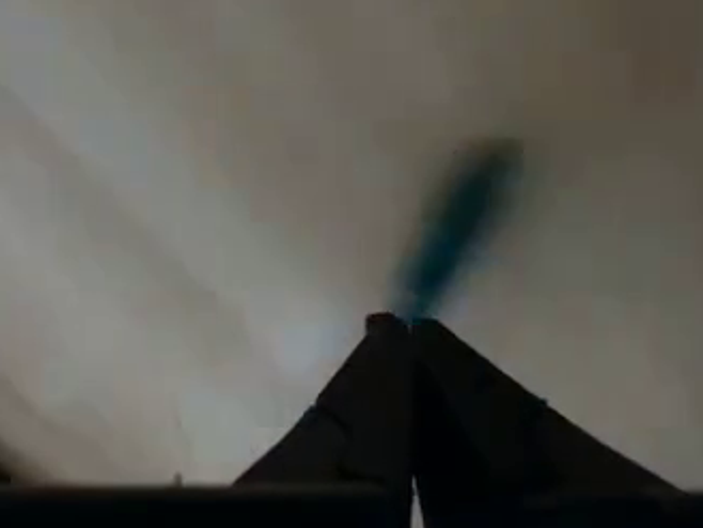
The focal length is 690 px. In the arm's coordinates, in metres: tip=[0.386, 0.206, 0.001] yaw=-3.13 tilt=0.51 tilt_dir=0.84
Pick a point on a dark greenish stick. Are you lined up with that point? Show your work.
Dark greenish stick: at (449, 229)
Where the gripper would land: (438, 313)
Gap right in the picture ≈ 0.000 m
Gap up in the picture ≈ 0.018 m
Picture right, in the arm's axes = (cos(yaw), sin(yaw)) = (cos(-3.13), sin(-3.13)) = (-1.000, -0.012)
Picture up, in the arm's axes = (-sin(yaw), cos(yaw)) = (0.012, -1.000)
Move = gap right × picture right + gap up × picture up = 0.000 × (-1.000, -0.012) + 0.018 × (0.012, -1.000) = (0.000, -0.018) m
Target = tip + move = (0.386, 0.206) + (0.000, -0.018) = (0.386, 0.188) m
Distance to move = √(0.000² + (-0.018)²) = 0.018 m
Lined up (within 0.02 m)? 0.018 < 0.02, so yes
